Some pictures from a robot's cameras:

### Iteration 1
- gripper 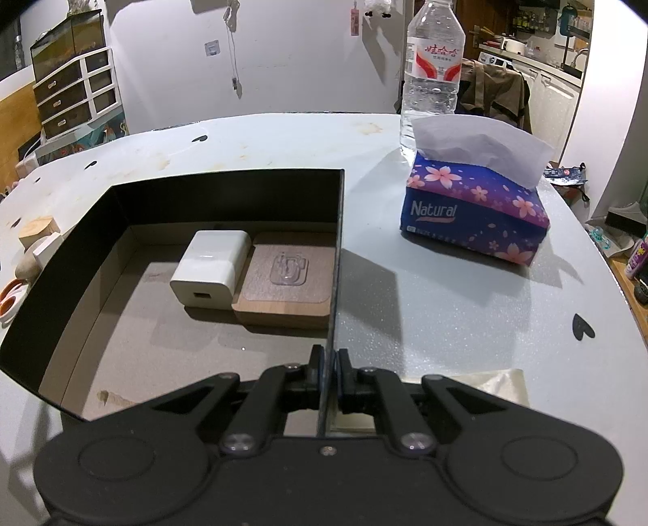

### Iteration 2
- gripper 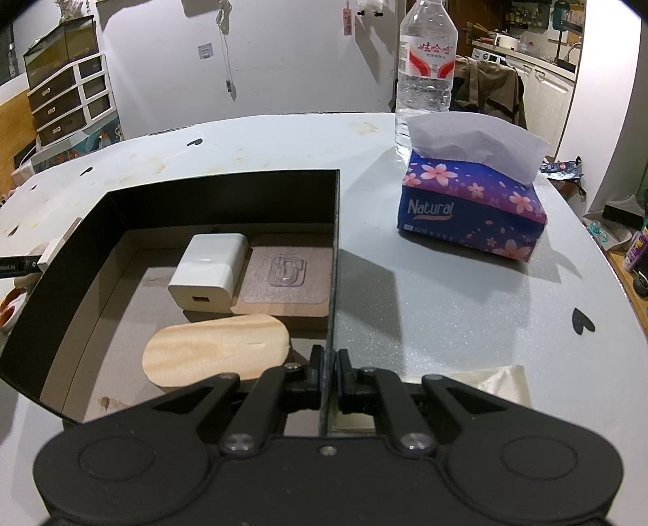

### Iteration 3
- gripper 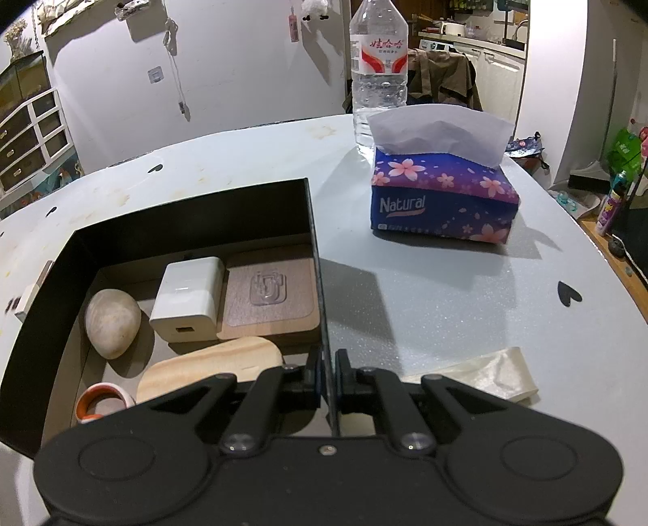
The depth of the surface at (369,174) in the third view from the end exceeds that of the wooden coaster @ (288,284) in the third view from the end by 4.9 inches.
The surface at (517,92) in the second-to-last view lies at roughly 27.5 inches from the camera.
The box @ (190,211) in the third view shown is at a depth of 7.2 inches.
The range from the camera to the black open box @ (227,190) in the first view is 7.8 inches.
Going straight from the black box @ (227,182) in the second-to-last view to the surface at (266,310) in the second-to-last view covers 3.6 inches.
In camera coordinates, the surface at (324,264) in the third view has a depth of 8.7 inches.
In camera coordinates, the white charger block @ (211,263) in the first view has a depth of 7.2 inches.
